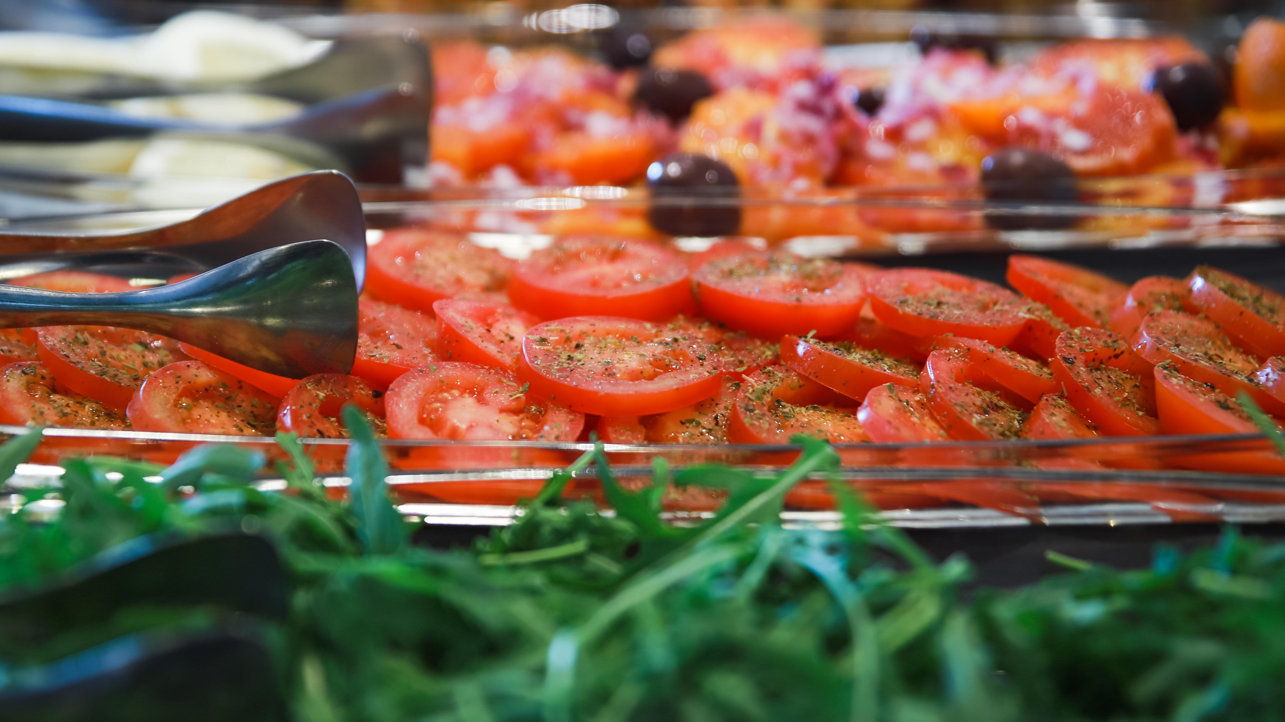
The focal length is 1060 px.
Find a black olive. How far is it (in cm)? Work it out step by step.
Pixel: (1028, 186)
Opposite edges: (982, 167), (1073, 202)
Apparent size = sqrt((1073 - 982)^2 + (202 - 167)^2) = 97 px
Real size ≈ 3.7 cm
Depth = focal length * real size / apparent size = 1060 * 3.7 / 97 = 40.4 cm
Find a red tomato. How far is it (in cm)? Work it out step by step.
Pixel: (618, 365)
Opposite edges: (518, 360), (721, 370)
Apparent size = sqrt((721 - 518)^2 + (370 - 360)^2) = 203 px
Real size ≈ 5.4 cm
Depth = focal length * real size / apparent size = 1060 * 5.4 / 203 = 28.2 cm
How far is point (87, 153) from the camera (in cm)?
41.7
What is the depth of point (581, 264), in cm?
33.1
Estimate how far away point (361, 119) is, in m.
0.425
